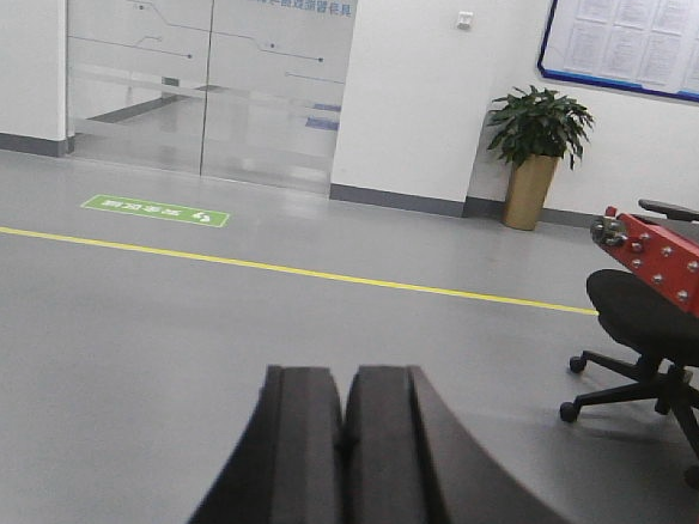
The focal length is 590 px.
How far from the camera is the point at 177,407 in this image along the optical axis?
161.4 centimetres

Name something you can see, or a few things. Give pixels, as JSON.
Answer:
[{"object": "black office chair", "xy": [661, 340]}]

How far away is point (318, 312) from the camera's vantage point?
7.698 feet

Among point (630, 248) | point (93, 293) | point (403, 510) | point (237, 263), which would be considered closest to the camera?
point (403, 510)

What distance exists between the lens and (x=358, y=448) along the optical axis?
0.093 m

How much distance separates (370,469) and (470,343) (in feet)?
7.523

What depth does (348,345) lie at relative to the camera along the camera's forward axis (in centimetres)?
214.4

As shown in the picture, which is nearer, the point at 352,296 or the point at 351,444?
the point at 351,444

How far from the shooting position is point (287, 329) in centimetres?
217.0

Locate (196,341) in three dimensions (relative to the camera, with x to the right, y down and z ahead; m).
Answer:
(-0.507, 0.265, 1.974)

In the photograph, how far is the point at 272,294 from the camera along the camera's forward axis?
7.957ft

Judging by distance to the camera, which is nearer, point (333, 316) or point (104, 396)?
point (104, 396)

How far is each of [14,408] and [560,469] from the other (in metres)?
1.436

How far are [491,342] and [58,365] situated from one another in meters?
1.542

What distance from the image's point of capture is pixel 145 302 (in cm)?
218.0

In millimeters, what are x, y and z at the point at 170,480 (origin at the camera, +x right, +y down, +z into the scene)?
(-404, 494, 1353)

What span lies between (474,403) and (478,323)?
628mm

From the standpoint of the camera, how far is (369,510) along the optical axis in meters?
0.083
